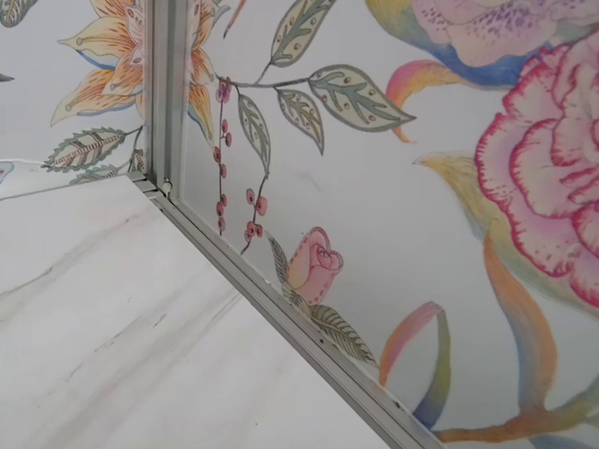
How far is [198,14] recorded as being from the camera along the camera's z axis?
47.8cm

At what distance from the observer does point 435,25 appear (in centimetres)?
30.7

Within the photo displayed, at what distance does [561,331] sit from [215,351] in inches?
7.17

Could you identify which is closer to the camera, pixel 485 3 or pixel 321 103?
pixel 485 3

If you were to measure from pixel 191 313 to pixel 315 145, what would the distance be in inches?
6.11

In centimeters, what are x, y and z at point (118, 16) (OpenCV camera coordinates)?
(-18.8, -20.5, 47.7)

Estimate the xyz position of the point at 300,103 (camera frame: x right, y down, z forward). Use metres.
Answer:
(-0.004, -0.087, 0.392)

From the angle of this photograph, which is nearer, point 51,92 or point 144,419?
point 144,419

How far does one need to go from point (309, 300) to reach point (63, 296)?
0.212m

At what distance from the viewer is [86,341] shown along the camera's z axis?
28.6cm

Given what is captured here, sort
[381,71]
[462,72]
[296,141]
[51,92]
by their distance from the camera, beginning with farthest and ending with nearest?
[51,92] > [296,141] > [381,71] > [462,72]

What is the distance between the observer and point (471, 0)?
292 millimetres

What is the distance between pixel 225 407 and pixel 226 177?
26.8 cm

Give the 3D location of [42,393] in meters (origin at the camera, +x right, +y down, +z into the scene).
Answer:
(-0.151, 0.095, 0.242)

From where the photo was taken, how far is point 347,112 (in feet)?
1.189

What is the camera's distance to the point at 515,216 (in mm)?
293

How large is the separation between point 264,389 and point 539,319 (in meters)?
0.146

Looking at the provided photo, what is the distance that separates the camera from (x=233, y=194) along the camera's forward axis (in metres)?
0.488

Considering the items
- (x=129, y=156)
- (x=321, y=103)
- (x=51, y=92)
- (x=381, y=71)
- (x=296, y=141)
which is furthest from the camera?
(x=129, y=156)

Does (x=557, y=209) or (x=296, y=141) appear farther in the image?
(x=296, y=141)

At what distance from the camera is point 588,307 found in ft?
0.903

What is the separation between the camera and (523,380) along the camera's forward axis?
30.3 cm

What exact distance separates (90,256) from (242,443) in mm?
205
